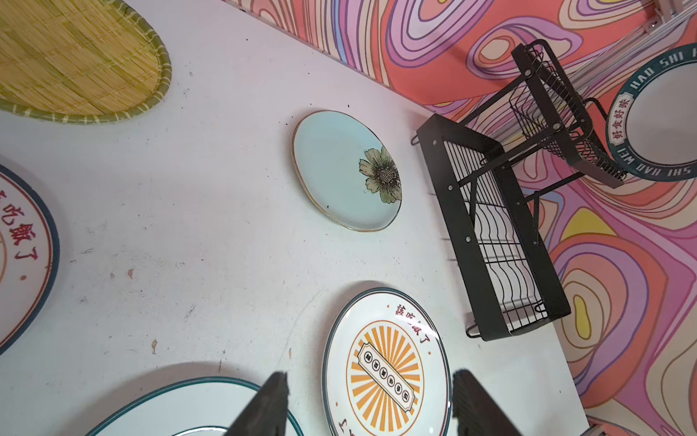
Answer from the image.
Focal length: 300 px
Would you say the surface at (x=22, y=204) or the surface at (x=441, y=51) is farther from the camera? surface at (x=441, y=51)
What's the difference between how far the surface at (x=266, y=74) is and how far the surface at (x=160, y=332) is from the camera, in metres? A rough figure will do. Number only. 0.20
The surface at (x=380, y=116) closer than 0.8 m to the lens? yes
